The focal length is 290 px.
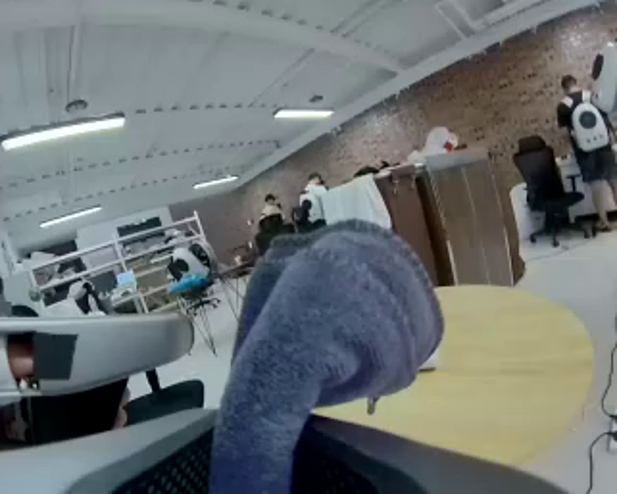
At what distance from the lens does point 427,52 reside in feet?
12.991

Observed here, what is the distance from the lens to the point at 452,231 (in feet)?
4.384

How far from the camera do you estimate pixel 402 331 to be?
92 mm

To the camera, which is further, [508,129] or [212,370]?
[508,129]

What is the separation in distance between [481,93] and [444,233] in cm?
343.0

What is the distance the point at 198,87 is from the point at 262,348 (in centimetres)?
375.8

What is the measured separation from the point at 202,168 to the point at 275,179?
69.57 inches

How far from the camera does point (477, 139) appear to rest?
145.43 inches

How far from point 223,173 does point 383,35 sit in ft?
11.977

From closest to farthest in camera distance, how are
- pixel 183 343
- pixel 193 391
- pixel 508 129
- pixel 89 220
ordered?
pixel 183 343
pixel 193 391
pixel 508 129
pixel 89 220

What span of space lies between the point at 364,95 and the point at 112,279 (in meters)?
5.555

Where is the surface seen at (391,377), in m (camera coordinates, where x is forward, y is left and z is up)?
(0.092, -0.029, -0.043)

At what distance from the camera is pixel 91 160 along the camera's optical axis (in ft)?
11.404

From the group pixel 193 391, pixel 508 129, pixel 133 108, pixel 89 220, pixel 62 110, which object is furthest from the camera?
pixel 89 220

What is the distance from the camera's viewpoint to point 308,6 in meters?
2.382

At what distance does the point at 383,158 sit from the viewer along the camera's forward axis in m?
4.755

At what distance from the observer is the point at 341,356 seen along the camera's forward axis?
0.078 meters

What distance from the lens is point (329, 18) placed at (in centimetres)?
265.3

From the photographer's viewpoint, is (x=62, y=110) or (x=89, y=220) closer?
(x=62, y=110)

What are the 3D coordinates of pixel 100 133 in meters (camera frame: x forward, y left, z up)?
(2.974, 2.548, 1.499)

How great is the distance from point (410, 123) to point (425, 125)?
0.254m

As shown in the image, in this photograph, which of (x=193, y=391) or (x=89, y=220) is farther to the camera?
(x=89, y=220)

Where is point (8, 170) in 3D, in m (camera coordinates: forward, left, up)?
(2.451, 3.701, 1.081)
